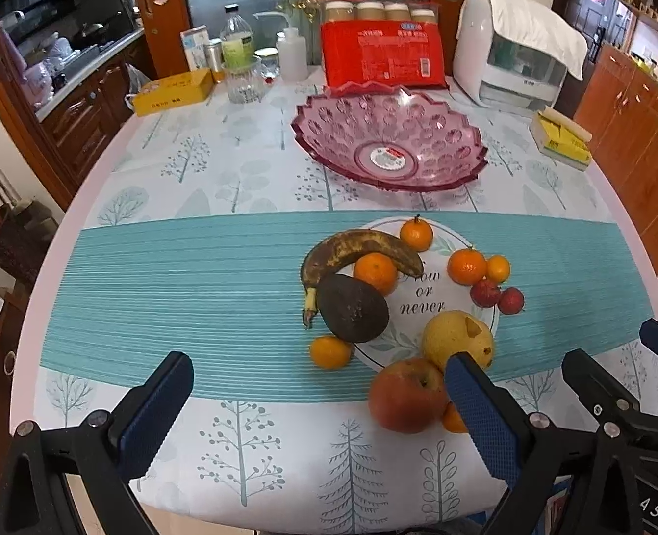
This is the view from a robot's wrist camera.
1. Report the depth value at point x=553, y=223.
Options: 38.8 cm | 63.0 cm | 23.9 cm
38.8 cm
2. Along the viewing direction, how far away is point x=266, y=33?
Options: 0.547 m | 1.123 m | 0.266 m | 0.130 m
0.547 m
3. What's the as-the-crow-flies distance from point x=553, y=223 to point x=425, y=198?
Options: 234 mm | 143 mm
234 mm
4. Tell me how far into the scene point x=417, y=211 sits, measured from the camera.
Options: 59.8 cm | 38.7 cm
38.7 cm
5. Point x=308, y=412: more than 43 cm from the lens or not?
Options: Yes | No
No
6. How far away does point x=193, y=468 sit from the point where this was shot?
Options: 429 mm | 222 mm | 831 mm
222 mm
